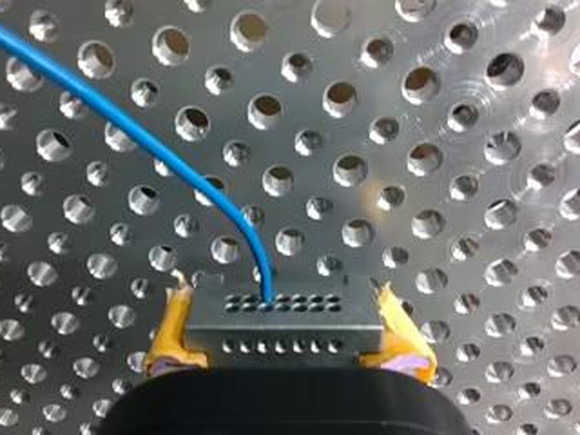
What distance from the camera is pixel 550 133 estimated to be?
146mm

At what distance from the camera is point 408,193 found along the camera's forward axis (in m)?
0.15

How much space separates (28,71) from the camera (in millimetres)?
143

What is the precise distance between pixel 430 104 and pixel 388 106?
0.01 meters

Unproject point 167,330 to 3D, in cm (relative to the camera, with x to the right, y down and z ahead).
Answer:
(-2.7, 2.5, 11.8)

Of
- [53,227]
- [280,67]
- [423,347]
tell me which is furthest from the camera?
[53,227]

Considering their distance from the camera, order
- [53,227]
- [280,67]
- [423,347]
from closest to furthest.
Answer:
[423,347] → [280,67] → [53,227]

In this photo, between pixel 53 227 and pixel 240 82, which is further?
pixel 53 227

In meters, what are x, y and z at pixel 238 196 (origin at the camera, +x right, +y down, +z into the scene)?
(-0.015, -0.006, 0.157)

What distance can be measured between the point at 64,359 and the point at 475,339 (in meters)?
0.14

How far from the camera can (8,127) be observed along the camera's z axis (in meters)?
0.15

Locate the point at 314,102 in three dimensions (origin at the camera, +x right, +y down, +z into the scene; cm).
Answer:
(0.6, -3.0, 14.4)

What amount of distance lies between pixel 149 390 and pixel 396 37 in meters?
0.10

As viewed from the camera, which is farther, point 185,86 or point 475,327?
point 475,327

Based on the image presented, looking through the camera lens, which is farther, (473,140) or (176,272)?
(176,272)

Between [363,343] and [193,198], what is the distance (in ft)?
0.23

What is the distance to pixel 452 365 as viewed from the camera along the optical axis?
0.18 metres

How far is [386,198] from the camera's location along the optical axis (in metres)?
0.16

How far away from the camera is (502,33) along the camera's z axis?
0.13 meters

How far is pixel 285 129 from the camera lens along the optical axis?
14.7cm

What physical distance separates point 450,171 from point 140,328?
111mm

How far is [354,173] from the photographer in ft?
0.51

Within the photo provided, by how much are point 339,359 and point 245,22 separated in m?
0.09
